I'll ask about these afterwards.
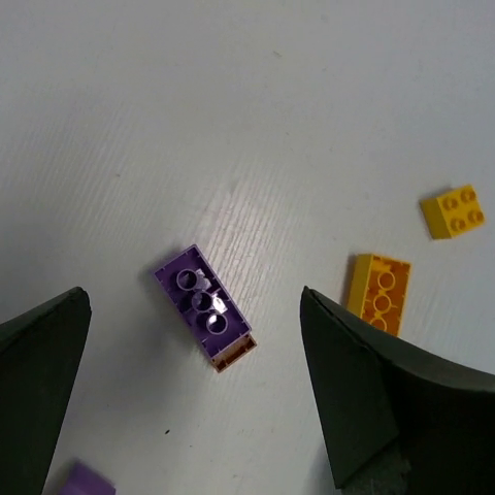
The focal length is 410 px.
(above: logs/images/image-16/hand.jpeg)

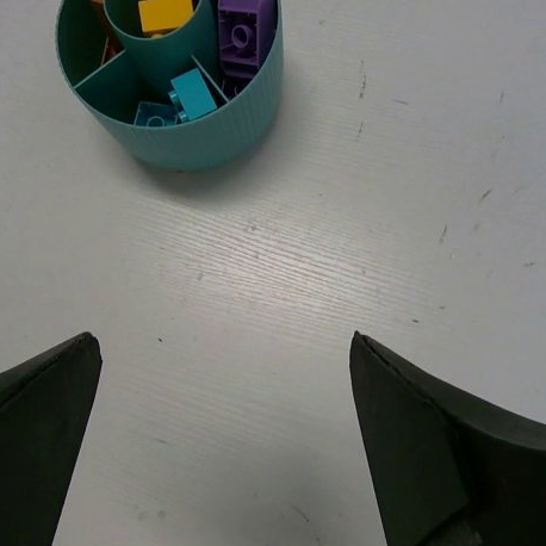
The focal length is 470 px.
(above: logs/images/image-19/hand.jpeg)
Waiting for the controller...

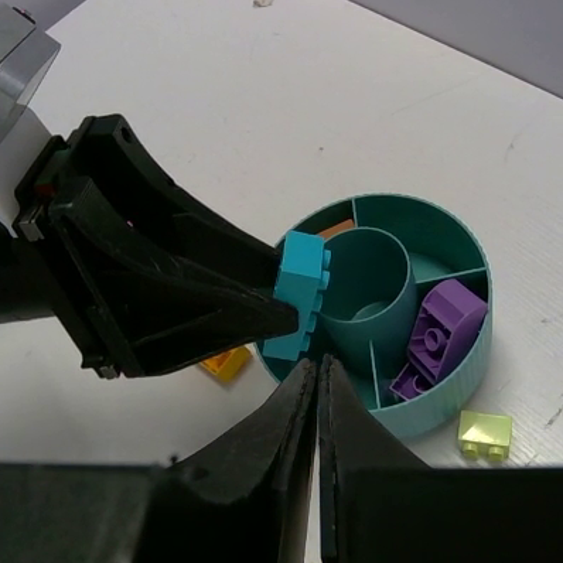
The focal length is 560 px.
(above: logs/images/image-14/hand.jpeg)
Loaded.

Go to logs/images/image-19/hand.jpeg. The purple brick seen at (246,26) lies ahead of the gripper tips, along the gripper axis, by 23.6 cm.
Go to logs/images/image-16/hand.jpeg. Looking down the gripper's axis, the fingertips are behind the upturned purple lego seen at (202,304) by 5.1 cm.
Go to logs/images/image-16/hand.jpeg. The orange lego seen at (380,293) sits 17.7 cm from the gripper's fingertips.
